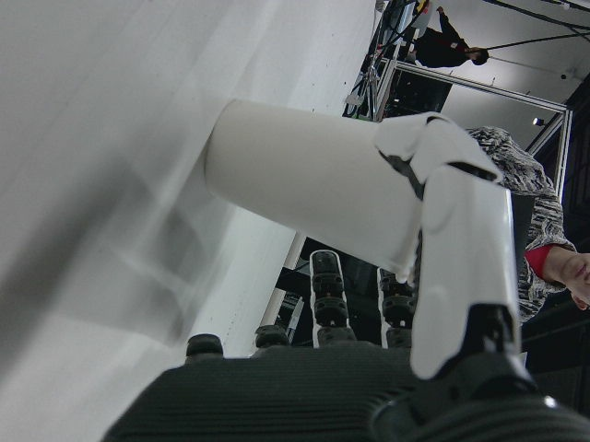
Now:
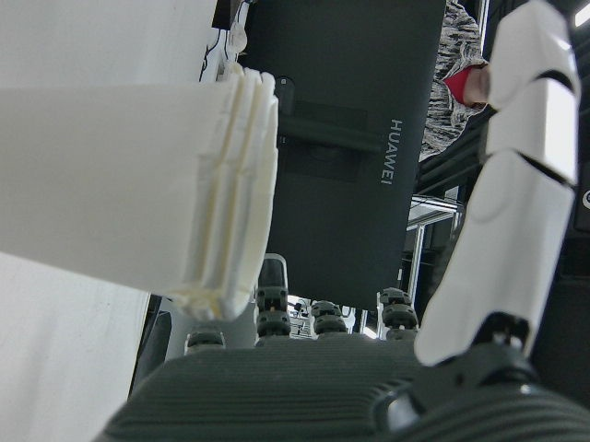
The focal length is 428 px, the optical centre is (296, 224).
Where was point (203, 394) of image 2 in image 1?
on the gripper
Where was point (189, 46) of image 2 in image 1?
[279, 248]
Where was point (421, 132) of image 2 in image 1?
hidden
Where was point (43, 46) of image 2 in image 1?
[146, 331]
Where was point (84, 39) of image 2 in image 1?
[186, 300]
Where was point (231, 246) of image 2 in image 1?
out of view
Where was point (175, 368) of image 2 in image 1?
on the gripper
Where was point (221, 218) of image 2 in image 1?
out of view
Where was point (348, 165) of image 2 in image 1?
hidden
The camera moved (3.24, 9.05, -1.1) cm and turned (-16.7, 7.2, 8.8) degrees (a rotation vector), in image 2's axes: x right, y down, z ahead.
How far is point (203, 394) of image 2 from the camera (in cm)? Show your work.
Match in image 1: it moves with the camera, so can't triangulate
Depth by eye ≈ 9.1 cm
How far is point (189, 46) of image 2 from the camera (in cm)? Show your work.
Match in image 1: (279, 248)
Lens distortion: small
Without the rotation = (279, 248) rotated by (16.7, -7.2, -8.8) degrees = (217, 128)
Parallax in y = 128 − 46 = 82 px
Pixels from centre = 128 − 224 = -96 px
Depth = (focal length × move down − pixels from centre × move ahead) / parallax = (428 × 9.05 − (-96) × (-1.1)) / 82 = (3873.4 − 105.6) / 82 = 3767.8 / 82 = 45.9 cm
